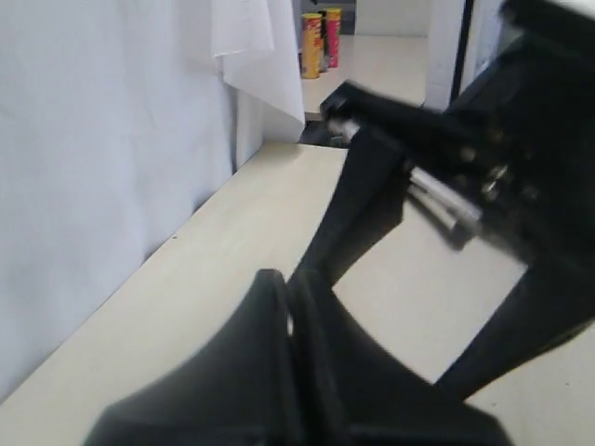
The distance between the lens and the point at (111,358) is 52.3 centimeters.
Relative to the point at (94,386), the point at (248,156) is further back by 55.1 centimeters.
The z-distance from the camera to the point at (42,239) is 49.4 centimeters.
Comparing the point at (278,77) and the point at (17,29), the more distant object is the point at (278,77).
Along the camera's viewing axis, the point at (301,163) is 100.1 centimeters out.
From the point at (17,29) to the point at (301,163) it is 63.8 centimeters.
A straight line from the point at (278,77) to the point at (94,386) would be 68.2 centimeters long.
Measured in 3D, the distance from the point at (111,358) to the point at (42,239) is 15.3 centimeters.
